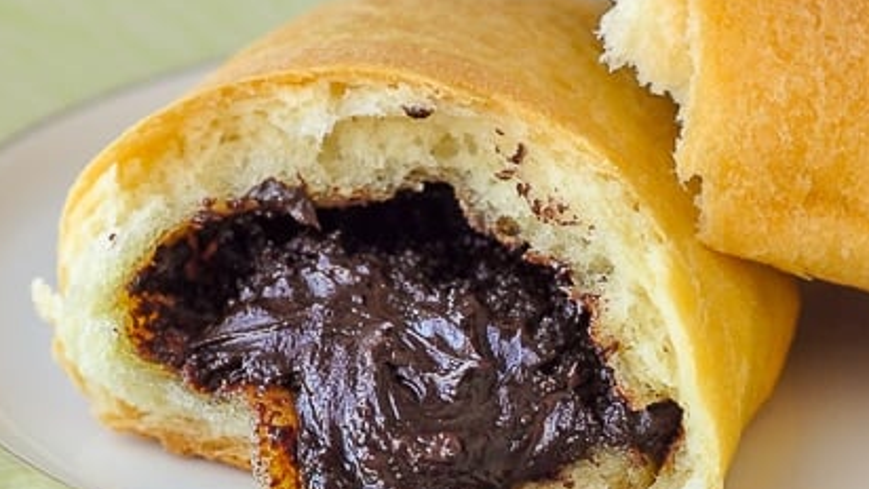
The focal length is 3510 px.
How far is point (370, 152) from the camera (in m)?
0.302
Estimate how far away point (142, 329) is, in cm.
30.6
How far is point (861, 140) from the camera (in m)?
0.297
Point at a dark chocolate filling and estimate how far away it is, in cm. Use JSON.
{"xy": [393, 365], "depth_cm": 29.9}
